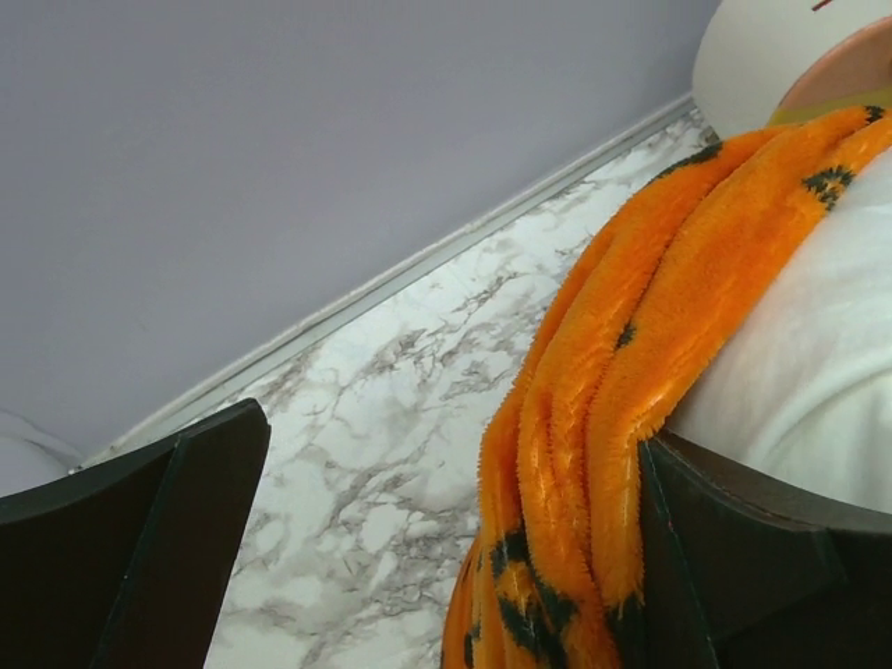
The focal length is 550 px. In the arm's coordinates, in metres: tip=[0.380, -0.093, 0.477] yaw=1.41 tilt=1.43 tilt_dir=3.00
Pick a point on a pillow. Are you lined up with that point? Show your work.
Pillow: at (823, 363)
Going straight down, the gripper lands at: (503, 603)
Error right in the picture ≈ 0.087 m
Error up in the picture ≈ -0.010 m, after correcting for the viewing angle (in raw pixels, the point is above the landing spot)
Picture right, in the arm's axes = (cos(yaw), sin(yaw)) = (cos(1.41), sin(1.41)) = (0.160, 0.987)
Picture up, in the arm's axes = (-sin(yaw), cos(yaw)) = (-0.987, 0.160)
Move = error right · picture right + error up · picture up = 0.087 · (0.160, 0.987) + (-0.010) · (-0.987, 0.160) = (0.024, 0.084) m
New position = tip + move = (0.380, -0.093) + (0.024, 0.084) = (0.404, -0.009) m
Distance to move = √(0.024² + 0.084²) = 0.087 m
Lined up (within 0.02 m)? 0.087 ≥ 0.02, so no
